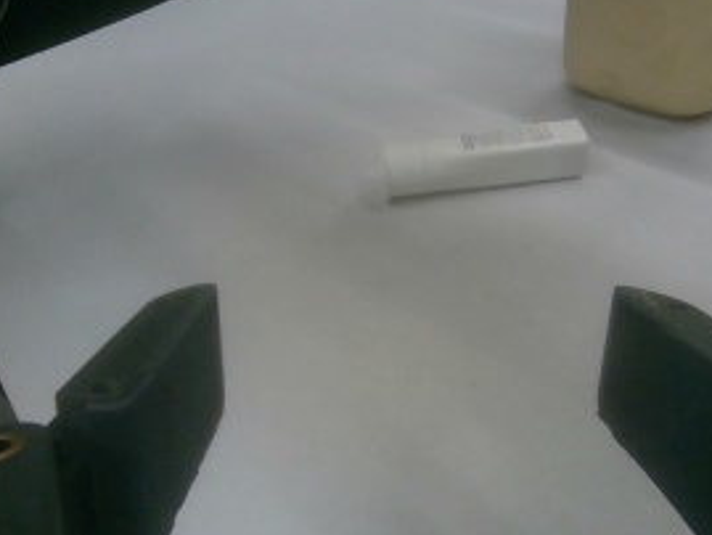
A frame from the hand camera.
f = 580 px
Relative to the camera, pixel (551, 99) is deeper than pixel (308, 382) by 10.6 cm.
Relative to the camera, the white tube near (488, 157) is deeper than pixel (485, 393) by 5.9 cm.
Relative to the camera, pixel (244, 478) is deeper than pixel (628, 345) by 8.5 cm.
